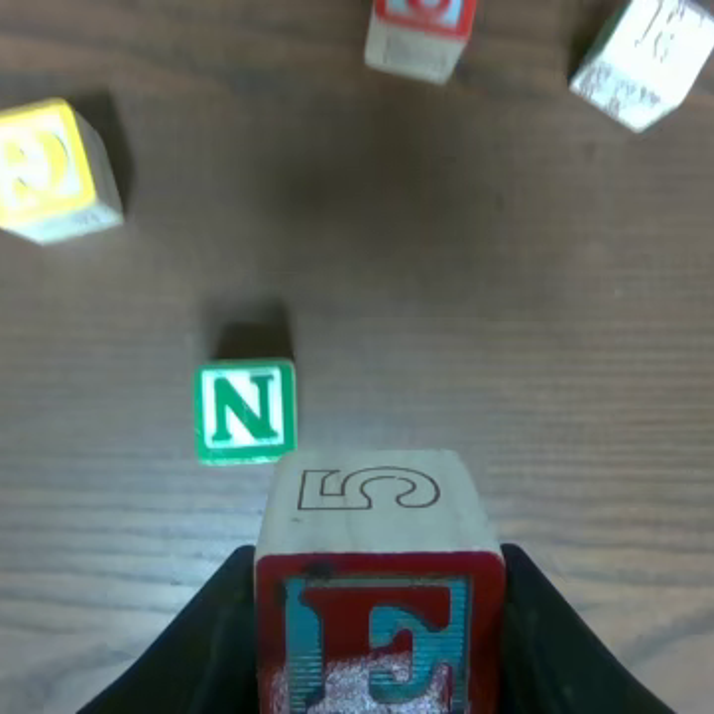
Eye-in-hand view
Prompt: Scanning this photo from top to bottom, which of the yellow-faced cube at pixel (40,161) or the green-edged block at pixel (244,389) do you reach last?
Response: The green-edged block.

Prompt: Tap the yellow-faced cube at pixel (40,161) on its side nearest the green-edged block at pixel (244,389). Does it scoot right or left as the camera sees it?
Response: Left.

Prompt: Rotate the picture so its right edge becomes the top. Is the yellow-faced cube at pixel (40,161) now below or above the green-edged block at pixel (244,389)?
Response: Below.

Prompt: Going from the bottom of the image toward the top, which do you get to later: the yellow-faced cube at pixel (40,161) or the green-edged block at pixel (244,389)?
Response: The yellow-faced cube.

